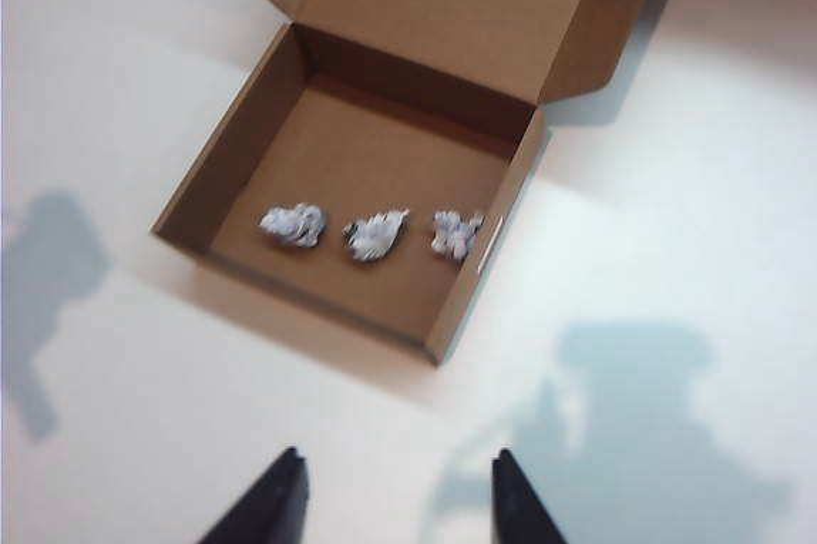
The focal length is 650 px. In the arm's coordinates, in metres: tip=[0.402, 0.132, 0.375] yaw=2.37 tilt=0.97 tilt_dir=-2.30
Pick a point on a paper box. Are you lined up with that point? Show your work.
Paper box: pixel (470, 272)
Where the gripper would land if lowered straight down: (482, 502)
Offset right in the picture ≈ -0.007 m
Offset up in the picture ≈ 0.128 m
Picture right, in the arm's axes = (cos(yaw), sin(yaw)) = (cos(2.37), sin(2.37)) = (-0.717, 0.697)
Picture up, in the arm's axes = (-sin(yaw), cos(yaw)) = (-0.697, -0.717)
Move = offset right × picture right + offset up × picture up = -0.007 × (-0.717, 0.697) + 0.128 × (-0.697, -0.717) = (-0.084, -0.097) m
New position = tip + move = (0.402, 0.132) + (-0.084, -0.097) = (0.318, 0.035) m
Distance to move = √((-0.084)² + (-0.097)²) = 0.128 m
Lined up (within 0.02 m)? 0.128 ≥ 0.02, so no
